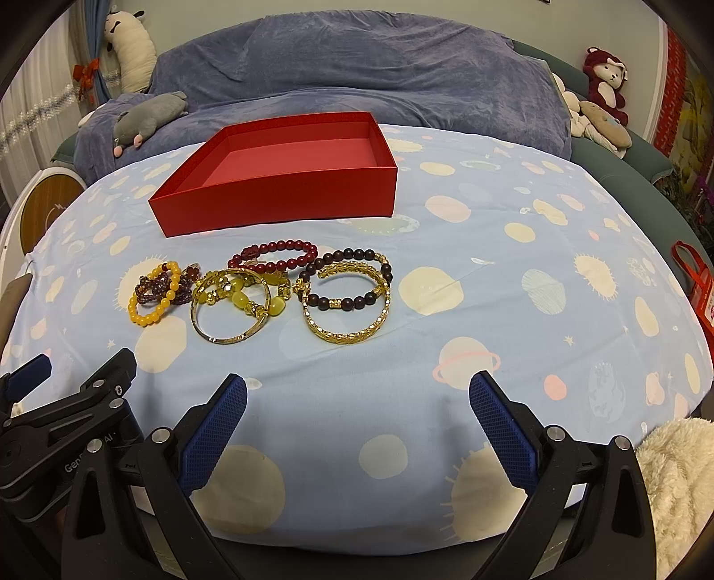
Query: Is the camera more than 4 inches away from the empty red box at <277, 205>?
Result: Yes
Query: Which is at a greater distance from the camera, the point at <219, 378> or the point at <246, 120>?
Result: The point at <246, 120>
